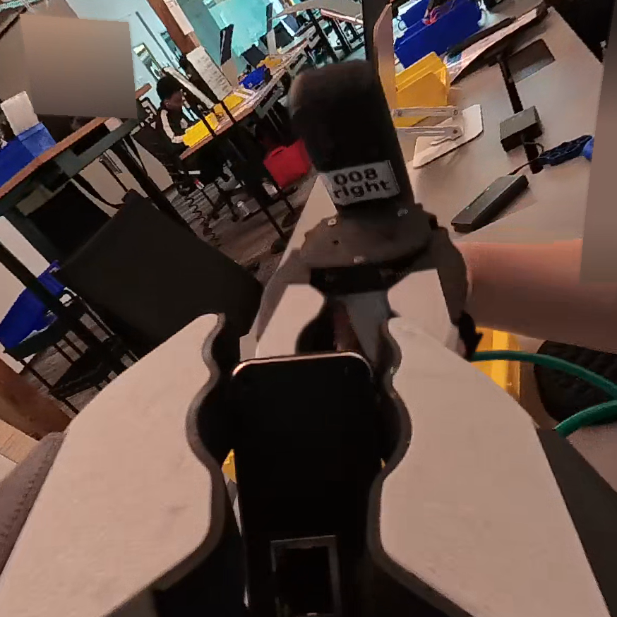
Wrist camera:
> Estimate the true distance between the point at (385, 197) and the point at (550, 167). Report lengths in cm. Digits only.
75.1
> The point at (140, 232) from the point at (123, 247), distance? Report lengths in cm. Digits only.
9.0
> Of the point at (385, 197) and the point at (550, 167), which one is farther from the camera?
point at (550, 167)
